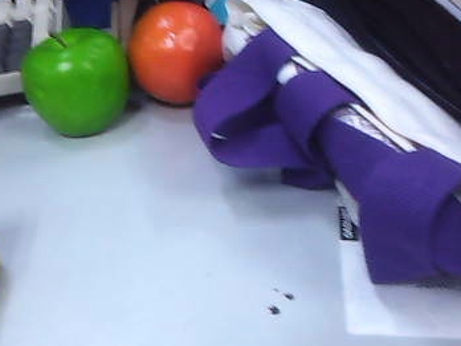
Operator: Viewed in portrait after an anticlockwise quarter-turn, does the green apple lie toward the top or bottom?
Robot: bottom
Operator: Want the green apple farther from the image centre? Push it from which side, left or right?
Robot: right
